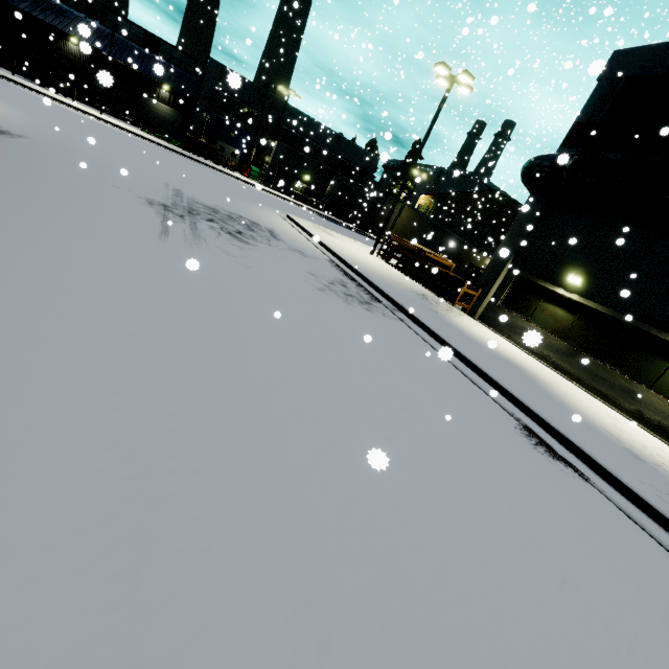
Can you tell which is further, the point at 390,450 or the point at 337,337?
the point at 337,337

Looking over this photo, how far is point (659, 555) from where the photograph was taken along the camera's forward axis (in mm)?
4355

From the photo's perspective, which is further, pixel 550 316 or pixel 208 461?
pixel 550 316

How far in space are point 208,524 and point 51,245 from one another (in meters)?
4.99

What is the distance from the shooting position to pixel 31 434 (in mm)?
2336

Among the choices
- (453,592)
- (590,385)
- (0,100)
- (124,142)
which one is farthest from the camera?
(124,142)

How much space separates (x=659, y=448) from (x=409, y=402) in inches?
294

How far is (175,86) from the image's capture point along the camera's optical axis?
39.3 meters

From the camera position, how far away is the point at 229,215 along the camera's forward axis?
13461 millimetres

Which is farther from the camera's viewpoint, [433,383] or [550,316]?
[550,316]

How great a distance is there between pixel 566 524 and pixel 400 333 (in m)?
5.18

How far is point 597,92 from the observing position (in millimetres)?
12766

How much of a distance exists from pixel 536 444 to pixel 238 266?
714 cm

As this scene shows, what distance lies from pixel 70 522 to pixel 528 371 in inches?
415

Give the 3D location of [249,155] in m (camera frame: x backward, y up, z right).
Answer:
(-43.03, 23.06, -10.96)

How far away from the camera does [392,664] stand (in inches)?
79.5

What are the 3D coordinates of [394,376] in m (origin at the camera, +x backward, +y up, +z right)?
(-5.92, -0.75, 1.06)

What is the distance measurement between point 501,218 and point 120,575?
4091 centimetres

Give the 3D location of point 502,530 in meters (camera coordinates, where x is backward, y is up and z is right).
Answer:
(-3.49, -2.05, 1.75)

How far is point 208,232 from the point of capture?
9.59 metres

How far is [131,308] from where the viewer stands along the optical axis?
429 cm

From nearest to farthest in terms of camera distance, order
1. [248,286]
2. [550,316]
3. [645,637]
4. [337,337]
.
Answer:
[645,637] → [337,337] → [248,286] → [550,316]

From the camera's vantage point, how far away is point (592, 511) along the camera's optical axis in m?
4.65
